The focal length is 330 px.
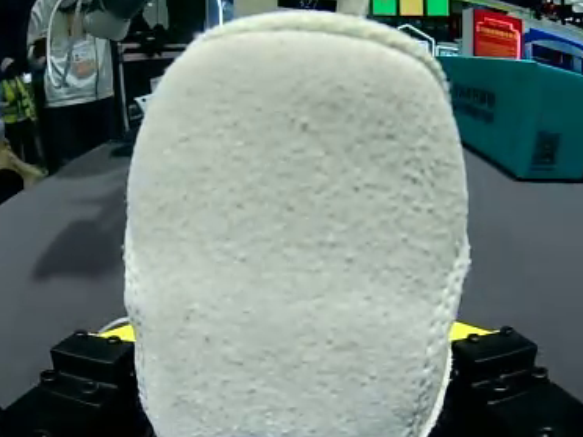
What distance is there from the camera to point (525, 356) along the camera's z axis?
6.3 centimetres

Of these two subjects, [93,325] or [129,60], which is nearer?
[93,325]

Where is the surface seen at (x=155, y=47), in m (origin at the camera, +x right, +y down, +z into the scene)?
(-0.952, -1.175, 1.958)

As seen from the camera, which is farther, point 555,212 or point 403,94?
point 555,212

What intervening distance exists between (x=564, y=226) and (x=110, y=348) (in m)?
0.33

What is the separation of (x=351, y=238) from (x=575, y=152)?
1.434 ft

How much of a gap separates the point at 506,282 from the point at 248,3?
0.737 feet

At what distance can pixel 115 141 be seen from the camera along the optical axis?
535mm

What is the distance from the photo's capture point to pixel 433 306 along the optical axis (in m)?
0.05

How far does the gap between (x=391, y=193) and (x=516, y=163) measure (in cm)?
38.0

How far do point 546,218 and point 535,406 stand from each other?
0.27m

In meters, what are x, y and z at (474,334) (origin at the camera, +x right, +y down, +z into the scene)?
(0.050, 0.033, 0.079)

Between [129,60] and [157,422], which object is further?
[129,60]

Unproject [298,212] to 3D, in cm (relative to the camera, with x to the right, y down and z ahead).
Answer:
(0.1, -0.1, 5.0)

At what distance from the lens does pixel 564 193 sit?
0.29 meters

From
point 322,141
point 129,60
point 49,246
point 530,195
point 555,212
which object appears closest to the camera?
point 322,141

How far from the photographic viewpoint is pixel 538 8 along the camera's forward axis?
16.887 ft

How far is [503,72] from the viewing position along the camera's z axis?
0.33m

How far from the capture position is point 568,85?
0.858ft

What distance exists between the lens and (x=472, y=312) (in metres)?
0.15

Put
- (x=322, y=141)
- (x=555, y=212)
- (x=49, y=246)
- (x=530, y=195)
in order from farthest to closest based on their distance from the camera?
(x=530, y=195)
(x=555, y=212)
(x=49, y=246)
(x=322, y=141)

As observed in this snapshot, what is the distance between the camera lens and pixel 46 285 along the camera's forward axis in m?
0.17
